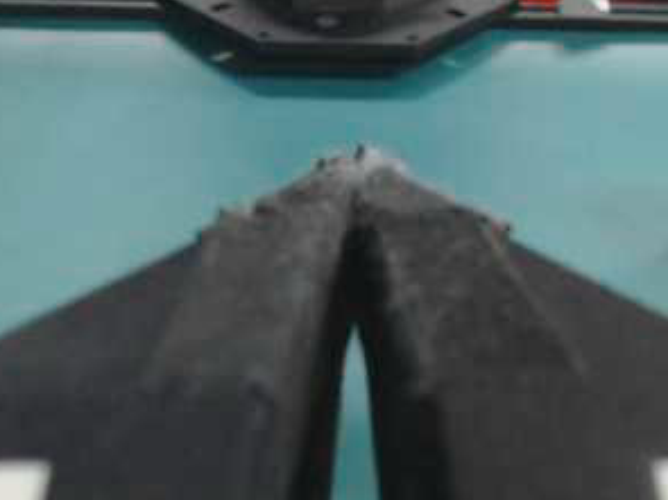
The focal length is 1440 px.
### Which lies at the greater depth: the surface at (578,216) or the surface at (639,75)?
the surface at (639,75)

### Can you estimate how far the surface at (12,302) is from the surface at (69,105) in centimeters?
15.9 cm

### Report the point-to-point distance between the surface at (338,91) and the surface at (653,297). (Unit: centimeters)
21.6 cm

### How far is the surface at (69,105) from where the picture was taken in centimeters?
73.6 cm

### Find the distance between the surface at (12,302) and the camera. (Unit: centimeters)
60.9 cm

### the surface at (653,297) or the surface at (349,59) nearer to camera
the surface at (653,297)

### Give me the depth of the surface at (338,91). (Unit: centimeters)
75.5 cm

